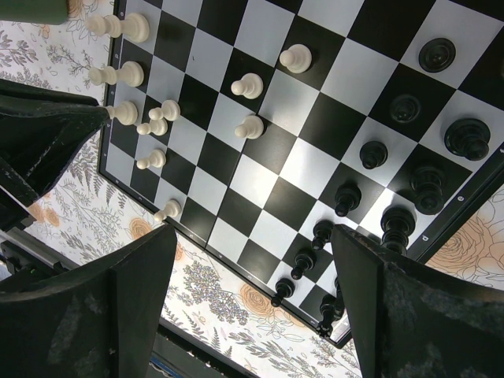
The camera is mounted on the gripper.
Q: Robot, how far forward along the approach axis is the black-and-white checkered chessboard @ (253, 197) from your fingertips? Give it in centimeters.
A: The black-and-white checkered chessboard @ (253, 197) is 6.8 cm ahead.
